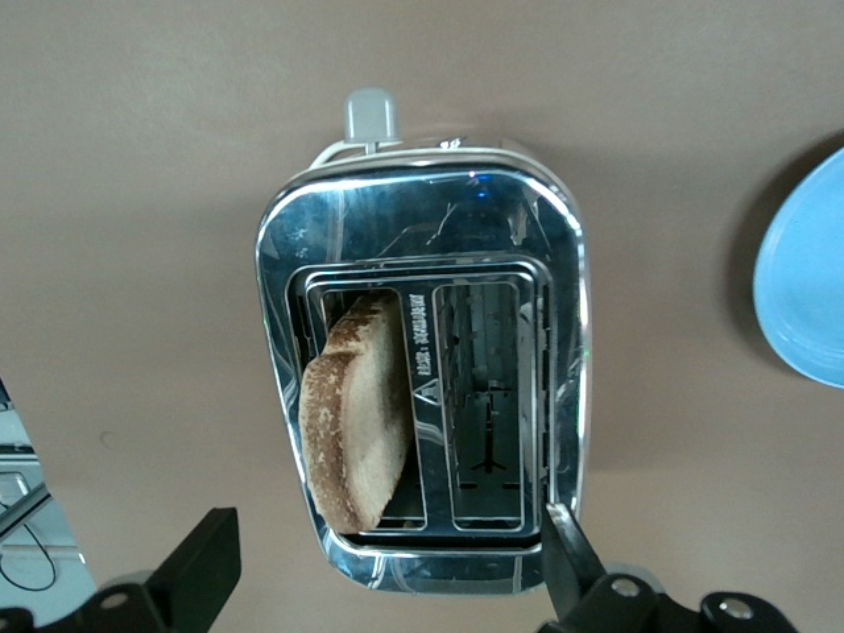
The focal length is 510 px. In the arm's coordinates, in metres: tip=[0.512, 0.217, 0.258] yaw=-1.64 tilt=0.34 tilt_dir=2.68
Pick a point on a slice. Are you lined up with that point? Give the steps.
Slice: at (356, 418)
Where the gripper would land: (428, 381)
Offset right in the picture ≈ -0.029 m
Offset up in the picture ≈ -0.004 m
Picture right, in the arm's axes = (cos(yaw), sin(yaw)) = (cos(-1.64), sin(-1.64)) = (-0.069, -0.998)
Picture up, in the arm's axes = (-sin(yaw), cos(yaw)) = (0.998, -0.069)
Move = offset right * picture right + offset up * picture up = -0.029 * (-0.069, -0.998) + (-0.004) * (0.998, -0.069) = (-0.002, 0.029) m
New position = tip + move = (0.512, 0.217) + (-0.002, 0.029) = (0.510, 0.246) m
Length of the move = sqrt((-0.002)^2 + 0.029^2) = 0.029 m
Lined up (within 0.02 m)? 0.029 >= 0.02, so no
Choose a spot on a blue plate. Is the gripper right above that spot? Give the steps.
Blue plate: at (798, 282)
Where the gripper would land: (428, 381)
Offset right in the picture ≈ 0.254 m
Offset up in the picture ≈ -0.001 m
Picture right, in the arm's axes = (cos(yaw), sin(yaw)) = (cos(-1.64), sin(-1.64)) = (-0.069, -0.998)
Picture up, in the arm's axes = (-sin(yaw), cos(yaw)) = (0.998, -0.069)
Move = offset right * picture right + offset up * picture up = 0.254 * (-0.069, -0.998) + (-0.001) * (0.998, -0.069) = (-0.019, -0.253) m
New position = tip + move = (0.512, 0.217) + (-0.019, -0.253) = (0.493, -0.036) m
Length of the move = sqrt((-0.019)^2 + (-0.253)^2) = 0.254 m
Lined up (within 0.02 m)? 0.254 >= 0.02, so no
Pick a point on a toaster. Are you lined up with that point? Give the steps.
Toaster: at (458, 224)
Where the gripper would land: (428, 381)
Offset right in the picture ≈ 0.014 m
Offset up in the picture ≈ 0.076 m
Picture right, in the arm's axes = (cos(yaw), sin(yaw)) = (cos(-1.64), sin(-1.64)) = (-0.069, -0.998)
Picture up, in the arm's axes = (-sin(yaw), cos(yaw)) = (0.998, -0.069)
Move = offset right * picture right + offset up * picture up = 0.014 * (-0.069, -0.998) + 0.076 * (0.998, -0.069) = (0.075, -0.019) m
New position = tip + move = (0.512, 0.217) + (0.075, -0.019) = (0.587, 0.198) m
Length of the move = sqrt(0.075^2 + (-0.019)^2) = 0.077 m
Lined up (within 0.02 m)? 0.077 >= 0.02, so no
